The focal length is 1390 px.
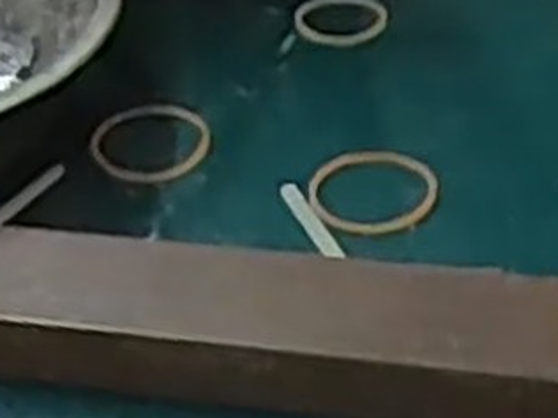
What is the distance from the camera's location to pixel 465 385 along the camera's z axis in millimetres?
277

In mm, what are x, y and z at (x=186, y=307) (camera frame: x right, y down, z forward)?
(-20, 21, 295)

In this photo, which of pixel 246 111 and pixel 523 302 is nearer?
pixel 523 302

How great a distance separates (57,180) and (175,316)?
0.291ft

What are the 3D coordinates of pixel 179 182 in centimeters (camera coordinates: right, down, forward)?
(-2.6, -0.7, 36.3)

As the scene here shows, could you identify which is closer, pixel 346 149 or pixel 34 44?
pixel 346 149

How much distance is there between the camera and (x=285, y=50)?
411mm

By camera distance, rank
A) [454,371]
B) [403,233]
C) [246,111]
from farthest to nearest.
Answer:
[246,111], [403,233], [454,371]

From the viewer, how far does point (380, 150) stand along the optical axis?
0.37 metres

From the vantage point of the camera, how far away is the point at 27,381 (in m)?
0.30

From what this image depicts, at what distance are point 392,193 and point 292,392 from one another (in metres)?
0.08

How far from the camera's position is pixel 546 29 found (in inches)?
16.34

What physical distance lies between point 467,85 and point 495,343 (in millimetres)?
128

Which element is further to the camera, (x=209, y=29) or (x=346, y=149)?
(x=209, y=29)

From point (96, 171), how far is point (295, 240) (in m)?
0.06

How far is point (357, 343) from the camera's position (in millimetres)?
280

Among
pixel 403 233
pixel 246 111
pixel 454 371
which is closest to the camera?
pixel 454 371

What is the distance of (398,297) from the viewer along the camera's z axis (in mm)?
291

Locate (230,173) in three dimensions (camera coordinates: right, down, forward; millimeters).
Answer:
(-13, -9, 366)

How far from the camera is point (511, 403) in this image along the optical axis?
0.905 feet

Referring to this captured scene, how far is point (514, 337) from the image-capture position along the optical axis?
0.28m

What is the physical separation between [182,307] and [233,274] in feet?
0.05

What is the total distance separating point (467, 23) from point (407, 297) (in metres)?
0.15
